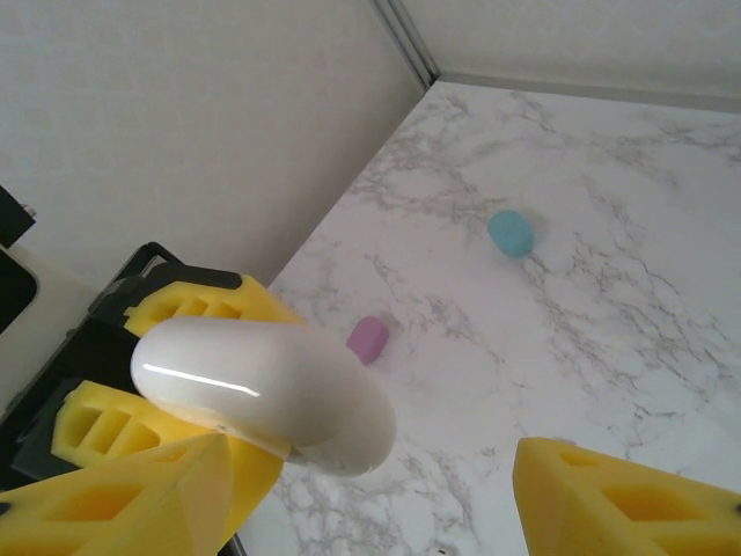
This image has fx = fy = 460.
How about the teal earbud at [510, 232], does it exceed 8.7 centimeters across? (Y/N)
N.
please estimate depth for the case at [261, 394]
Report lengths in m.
About 0.083 meters.
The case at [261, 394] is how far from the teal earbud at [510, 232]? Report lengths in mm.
About 474 millimeters.
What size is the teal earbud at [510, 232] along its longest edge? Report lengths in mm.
About 60 millimeters.
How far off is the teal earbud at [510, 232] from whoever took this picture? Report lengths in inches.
About 20.3 inches.
